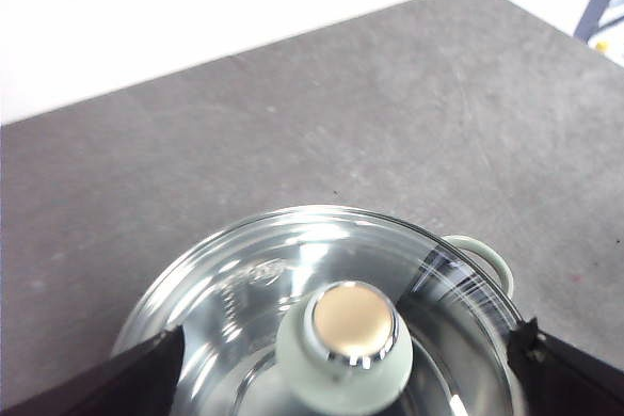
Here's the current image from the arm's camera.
The forward offset of the lid from the gripper's fingertips along the tool axis is 8.0 cm.
Seen from the hand camera, aiming at the lid calls for a shift down.
